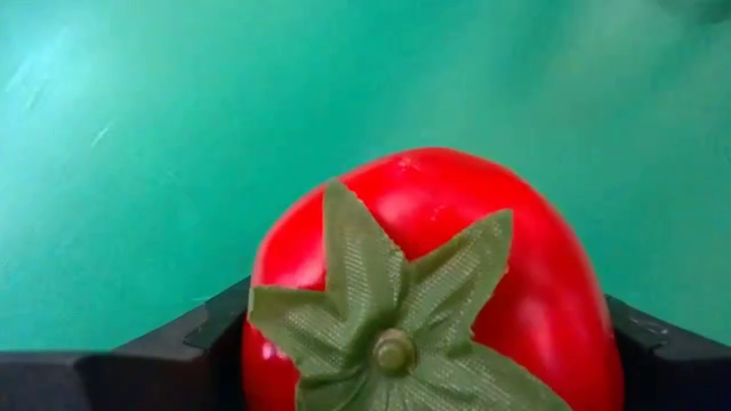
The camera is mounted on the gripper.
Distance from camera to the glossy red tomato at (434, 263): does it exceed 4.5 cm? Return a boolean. true
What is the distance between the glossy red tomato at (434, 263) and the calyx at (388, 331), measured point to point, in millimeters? ~13 mm
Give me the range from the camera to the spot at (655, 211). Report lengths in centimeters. About 16.3 cm.
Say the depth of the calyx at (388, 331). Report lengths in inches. 2.3 in, roughly.
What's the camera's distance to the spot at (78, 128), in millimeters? Approximately 172 mm.
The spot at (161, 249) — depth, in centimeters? That's 15.8 cm.
